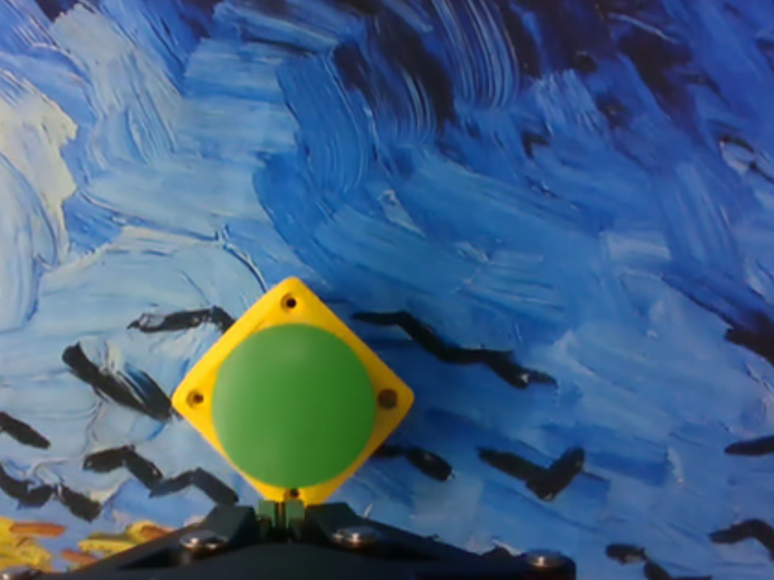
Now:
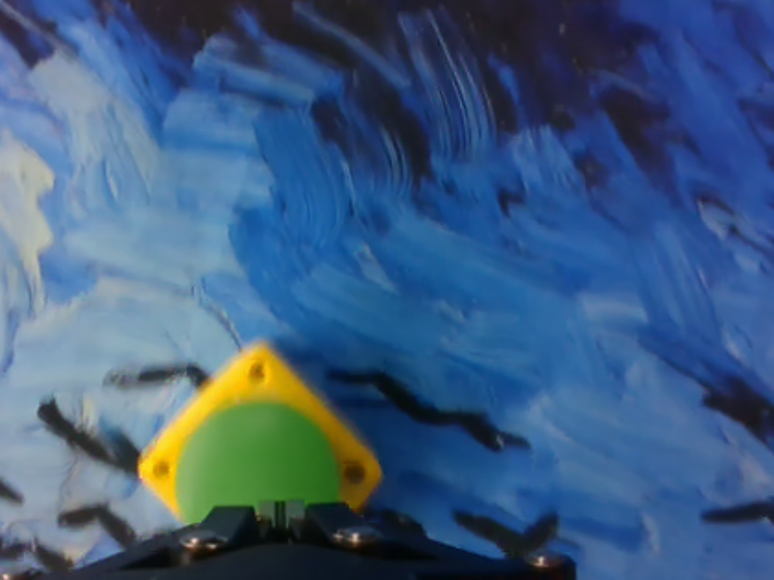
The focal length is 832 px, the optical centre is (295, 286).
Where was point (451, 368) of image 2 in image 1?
[477, 309]
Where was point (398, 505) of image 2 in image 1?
[424, 442]
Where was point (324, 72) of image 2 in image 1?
[346, 19]
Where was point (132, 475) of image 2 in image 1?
[158, 417]
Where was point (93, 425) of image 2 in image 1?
[118, 369]
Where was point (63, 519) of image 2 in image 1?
[89, 462]
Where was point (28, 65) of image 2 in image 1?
[49, 17]
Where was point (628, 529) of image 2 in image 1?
[654, 463]
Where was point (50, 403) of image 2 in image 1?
[75, 346]
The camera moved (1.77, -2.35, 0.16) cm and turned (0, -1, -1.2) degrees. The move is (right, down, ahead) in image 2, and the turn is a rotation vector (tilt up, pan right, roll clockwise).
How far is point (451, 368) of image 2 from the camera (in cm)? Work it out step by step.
Match in image 1: (477, 309)
Lens distortion: small
Without the rotation = (477, 309) rotated by (0, 1, 1.2) degrees = (492, 313)
Shift in y = 313 - 368 = -55 px
Pixels from centre = 313 - 286 = 27 px
Depth = (focal length · move down - pixels from centre · move ahead) / shift = (832 · (-2.35) - 27 · 0.16) / (-55) = (-1955.2 - 4.32) / (-55) = -1959.52 / (-55) = 35.6 cm
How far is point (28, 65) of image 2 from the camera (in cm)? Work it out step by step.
Match in image 1: (49, 17)
Lens distortion: small
Without the rotation = (49, 17) rotated by (0, 1, 1.2) degrees = (70, 13)
Shift in y = 13 - 65 = -52 px
Pixels from centre = 13 - 286 = -273 px
Depth = (focal length · move down - pixels from centre · move ahead) / shift = (832 · (-2.35) - (-273) · 0.16) / (-52) = (-1955.2 - (-43.68)) / (-52) = -1911.52 / (-52) = 36.8 cm
